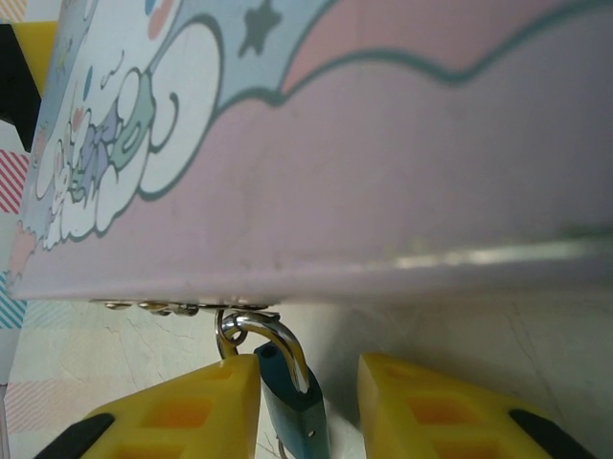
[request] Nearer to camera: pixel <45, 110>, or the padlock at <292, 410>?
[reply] The padlock at <292, 410>
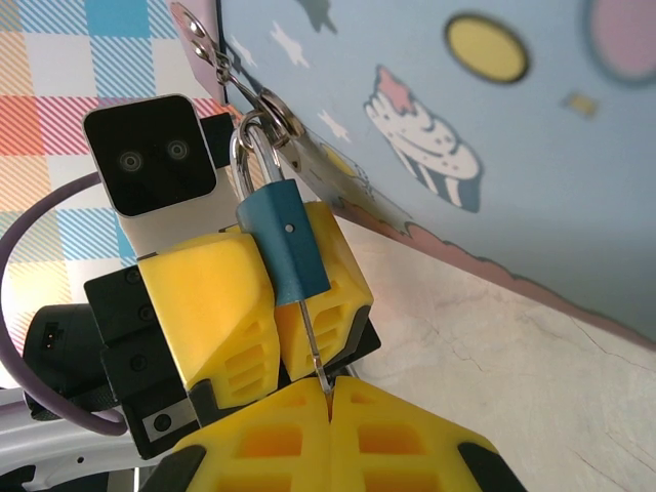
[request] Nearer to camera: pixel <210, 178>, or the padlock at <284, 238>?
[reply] The padlock at <284, 238>
